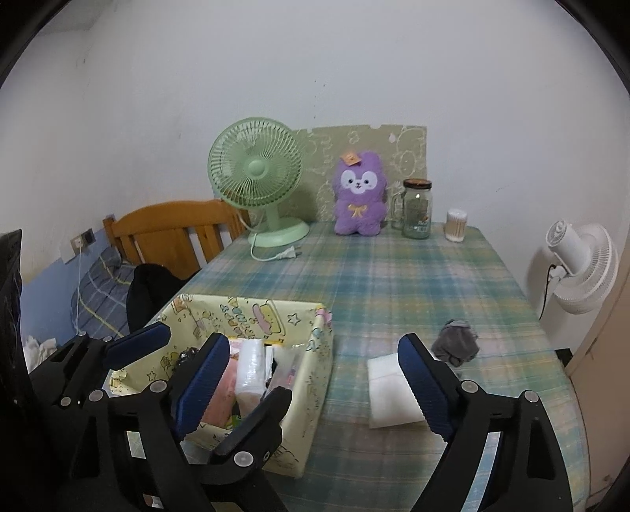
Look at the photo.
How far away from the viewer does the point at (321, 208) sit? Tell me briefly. 71.3 cm or so.
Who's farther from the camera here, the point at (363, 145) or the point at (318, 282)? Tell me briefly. The point at (363, 145) is more distant.
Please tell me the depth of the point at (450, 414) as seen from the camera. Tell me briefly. 6.2 cm, roughly.
